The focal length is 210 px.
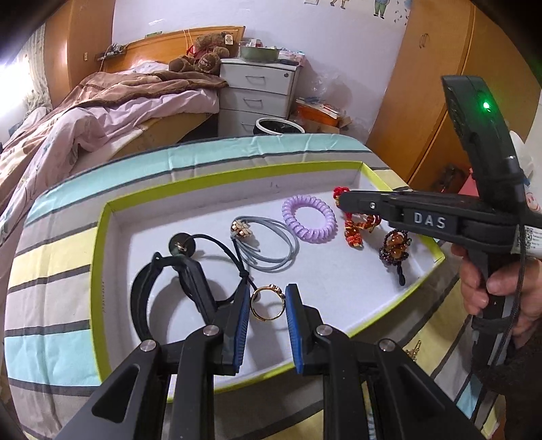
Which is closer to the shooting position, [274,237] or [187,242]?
[187,242]

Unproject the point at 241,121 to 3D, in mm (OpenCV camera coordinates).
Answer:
(-158, -657, 1050)

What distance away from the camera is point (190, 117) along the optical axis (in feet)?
2.627

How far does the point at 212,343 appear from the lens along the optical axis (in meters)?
0.072

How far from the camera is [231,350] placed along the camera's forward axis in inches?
2.79

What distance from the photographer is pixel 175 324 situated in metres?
0.118

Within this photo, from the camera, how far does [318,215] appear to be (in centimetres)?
19.8

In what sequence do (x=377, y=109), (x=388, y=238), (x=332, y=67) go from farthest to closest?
(x=377, y=109) → (x=332, y=67) → (x=388, y=238)

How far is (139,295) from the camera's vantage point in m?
0.107

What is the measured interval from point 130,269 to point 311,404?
0.533 ft

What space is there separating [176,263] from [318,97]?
1.473m

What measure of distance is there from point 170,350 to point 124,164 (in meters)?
0.245

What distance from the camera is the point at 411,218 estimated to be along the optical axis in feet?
0.335

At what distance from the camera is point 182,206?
17.3 centimetres

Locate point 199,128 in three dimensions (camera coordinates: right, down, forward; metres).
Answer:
(-0.410, -0.634, 1.052)

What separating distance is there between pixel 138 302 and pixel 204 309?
44 mm

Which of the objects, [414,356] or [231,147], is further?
[231,147]

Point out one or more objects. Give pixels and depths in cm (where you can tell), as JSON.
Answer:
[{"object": "gold ring", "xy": [268, 303]}, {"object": "amber bead charm", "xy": [395, 249], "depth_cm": 15.5}, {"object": "dark green button", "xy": [182, 244], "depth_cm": 13.8}, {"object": "purple spiral hair tie", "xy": [310, 220]}, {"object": "grey flower hair tie", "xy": [268, 247]}, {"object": "black headband", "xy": [142, 298], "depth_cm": 10.9}]
